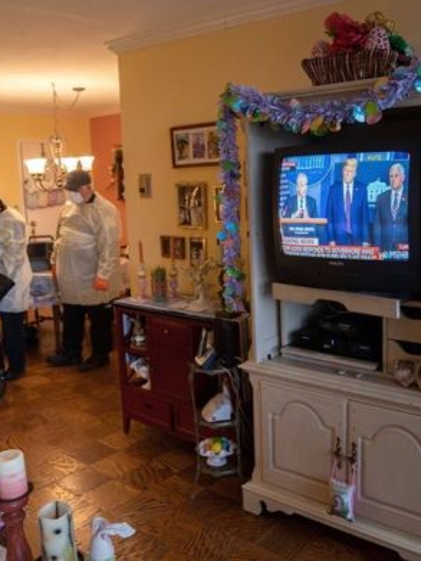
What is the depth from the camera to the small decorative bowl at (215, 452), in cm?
292.4
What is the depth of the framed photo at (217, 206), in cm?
337.9
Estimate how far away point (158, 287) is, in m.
3.45
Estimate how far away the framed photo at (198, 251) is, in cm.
351.6
